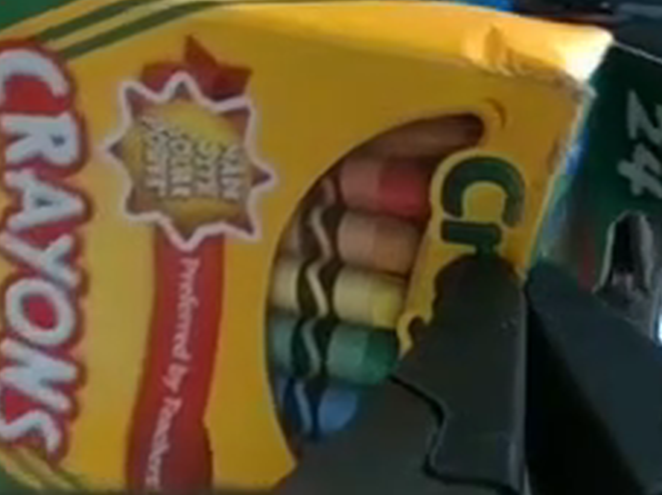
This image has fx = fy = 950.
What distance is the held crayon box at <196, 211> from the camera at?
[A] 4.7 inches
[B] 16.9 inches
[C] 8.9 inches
A
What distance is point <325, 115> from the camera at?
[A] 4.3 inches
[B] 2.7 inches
A
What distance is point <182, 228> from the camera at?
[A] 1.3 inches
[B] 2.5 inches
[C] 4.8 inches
C
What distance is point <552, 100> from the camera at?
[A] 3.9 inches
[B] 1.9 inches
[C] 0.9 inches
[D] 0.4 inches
A
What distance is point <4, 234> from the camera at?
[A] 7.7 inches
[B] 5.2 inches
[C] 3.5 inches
B
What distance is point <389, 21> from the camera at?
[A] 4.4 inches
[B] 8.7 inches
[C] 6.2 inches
A
